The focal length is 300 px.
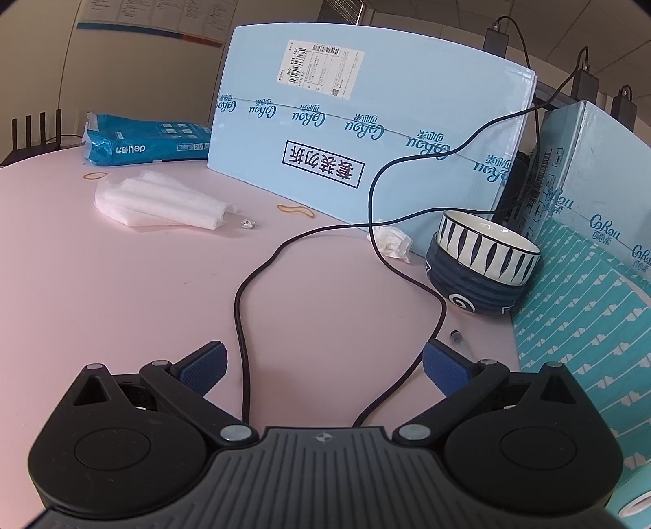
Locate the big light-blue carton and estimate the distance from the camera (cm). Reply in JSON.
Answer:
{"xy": [366, 134], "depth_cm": 34.4}

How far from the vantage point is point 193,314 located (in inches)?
7.12

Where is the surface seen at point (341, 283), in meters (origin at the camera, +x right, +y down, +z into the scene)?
(0.014, 0.009, 0.260)

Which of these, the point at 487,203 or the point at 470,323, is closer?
the point at 470,323

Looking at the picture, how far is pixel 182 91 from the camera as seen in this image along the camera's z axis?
157.5cm

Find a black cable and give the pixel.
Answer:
(237,310)

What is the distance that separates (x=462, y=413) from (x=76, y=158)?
691mm

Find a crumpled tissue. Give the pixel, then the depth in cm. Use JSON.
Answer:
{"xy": [393, 242], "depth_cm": 32.2}

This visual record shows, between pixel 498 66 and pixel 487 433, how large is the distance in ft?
1.151

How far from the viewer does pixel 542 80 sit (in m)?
2.405

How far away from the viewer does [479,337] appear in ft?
0.771

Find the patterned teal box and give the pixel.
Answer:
(590, 326)

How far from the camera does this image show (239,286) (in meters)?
0.220

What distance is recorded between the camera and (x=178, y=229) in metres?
0.270

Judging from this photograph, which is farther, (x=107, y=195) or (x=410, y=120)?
(x=410, y=120)

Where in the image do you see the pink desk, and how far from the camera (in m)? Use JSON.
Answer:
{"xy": [122, 285], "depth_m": 0.182}

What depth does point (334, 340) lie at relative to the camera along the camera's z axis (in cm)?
19.6

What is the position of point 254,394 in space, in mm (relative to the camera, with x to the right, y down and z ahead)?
(-36, 62, 143)

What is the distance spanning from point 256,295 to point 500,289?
0.662 feet

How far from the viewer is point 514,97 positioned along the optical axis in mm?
239

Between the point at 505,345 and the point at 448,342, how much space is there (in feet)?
0.227

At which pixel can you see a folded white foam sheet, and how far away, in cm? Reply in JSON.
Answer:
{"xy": [163, 202], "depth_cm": 27.3}

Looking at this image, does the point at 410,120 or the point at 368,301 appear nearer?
the point at 368,301
